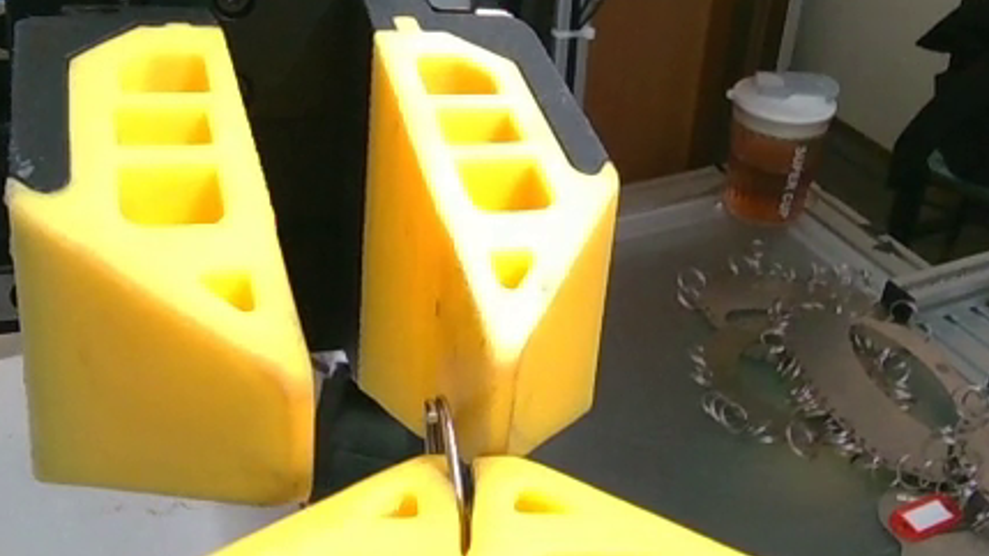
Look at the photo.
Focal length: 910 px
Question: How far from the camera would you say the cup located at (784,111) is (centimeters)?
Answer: approx. 82 cm

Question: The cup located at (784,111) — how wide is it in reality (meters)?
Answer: approx. 0.08 m

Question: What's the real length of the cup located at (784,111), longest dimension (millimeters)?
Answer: approx. 146 mm

